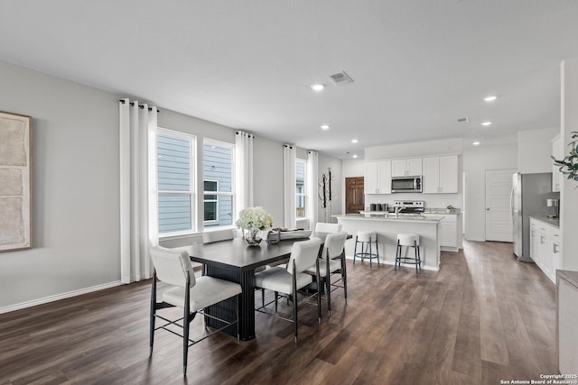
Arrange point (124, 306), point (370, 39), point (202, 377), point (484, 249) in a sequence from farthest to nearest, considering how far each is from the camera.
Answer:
point (484, 249) > point (124, 306) > point (370, 39) > point (202, 377)

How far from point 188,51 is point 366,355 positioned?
324cm

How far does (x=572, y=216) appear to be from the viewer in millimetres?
2846

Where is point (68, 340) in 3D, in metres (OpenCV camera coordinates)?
(-1.99, 1.33, 2.48)

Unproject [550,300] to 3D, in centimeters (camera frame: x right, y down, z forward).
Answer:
(321, 133, 340)

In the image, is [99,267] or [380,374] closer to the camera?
[380,374]

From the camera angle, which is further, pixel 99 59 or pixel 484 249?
pixel 484 249

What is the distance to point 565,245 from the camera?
9.46 ft

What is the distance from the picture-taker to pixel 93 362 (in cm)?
215

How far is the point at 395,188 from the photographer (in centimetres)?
734

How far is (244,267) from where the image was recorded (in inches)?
84.0

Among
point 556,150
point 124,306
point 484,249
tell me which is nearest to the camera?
point 124,306

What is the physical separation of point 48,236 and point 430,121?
6.19 meters

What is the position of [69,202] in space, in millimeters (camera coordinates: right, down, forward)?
(-2787, 126, 3502)

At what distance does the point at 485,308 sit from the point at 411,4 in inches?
127

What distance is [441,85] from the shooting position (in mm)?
3584

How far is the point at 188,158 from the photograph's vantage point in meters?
5.11

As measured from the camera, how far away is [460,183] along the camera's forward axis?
665 cm

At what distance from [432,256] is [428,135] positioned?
300 centimetres

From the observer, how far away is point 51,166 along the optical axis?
336 cm

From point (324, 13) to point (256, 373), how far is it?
2.79 m

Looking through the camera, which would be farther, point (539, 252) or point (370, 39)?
point (539, 252)

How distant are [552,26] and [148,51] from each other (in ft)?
12.1
